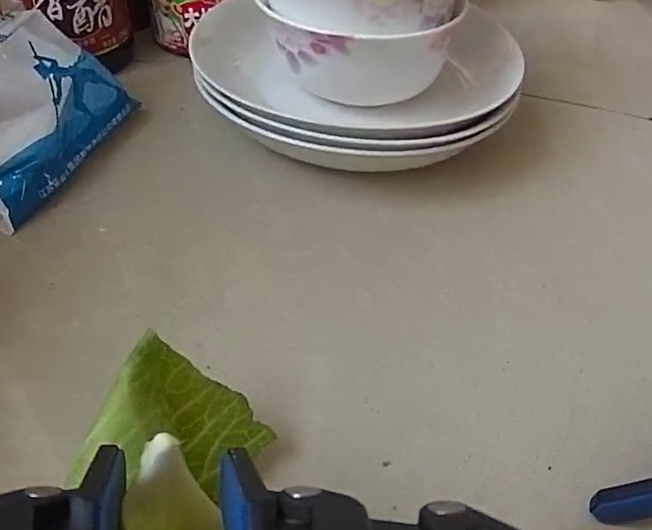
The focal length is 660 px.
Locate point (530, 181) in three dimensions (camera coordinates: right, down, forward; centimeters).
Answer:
(11.1, -4.5, 34.1)

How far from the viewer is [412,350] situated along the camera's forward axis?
0.260 m

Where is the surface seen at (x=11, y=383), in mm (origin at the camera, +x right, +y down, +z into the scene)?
(-124, 47, 238)

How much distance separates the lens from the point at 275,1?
298 mm

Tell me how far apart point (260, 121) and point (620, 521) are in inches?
8.87

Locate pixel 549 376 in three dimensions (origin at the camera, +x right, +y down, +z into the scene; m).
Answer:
(0.091, 0.042, 0.254)

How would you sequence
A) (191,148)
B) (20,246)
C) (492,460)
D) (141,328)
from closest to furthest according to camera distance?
(492,460) → (141,328) → (20,246) → (191,148)

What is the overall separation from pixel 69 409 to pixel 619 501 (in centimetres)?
20.3

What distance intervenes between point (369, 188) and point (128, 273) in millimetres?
125

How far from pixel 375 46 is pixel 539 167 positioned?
0.119 meters

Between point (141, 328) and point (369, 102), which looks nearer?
point (141, 328)

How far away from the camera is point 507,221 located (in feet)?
1.041

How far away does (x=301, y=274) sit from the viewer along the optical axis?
0.938 feet

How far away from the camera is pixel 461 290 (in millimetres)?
284

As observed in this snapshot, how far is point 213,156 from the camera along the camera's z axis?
344 millimetres

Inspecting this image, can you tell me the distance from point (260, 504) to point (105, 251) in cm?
21.2

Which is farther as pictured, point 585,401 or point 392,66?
point 392,66

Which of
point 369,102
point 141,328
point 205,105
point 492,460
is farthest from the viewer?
point 205,105

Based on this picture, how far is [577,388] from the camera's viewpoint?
251mm

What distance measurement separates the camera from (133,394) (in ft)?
0.588

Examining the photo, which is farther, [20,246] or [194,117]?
[194,117]

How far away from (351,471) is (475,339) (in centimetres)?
7.9

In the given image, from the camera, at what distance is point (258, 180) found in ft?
1.084
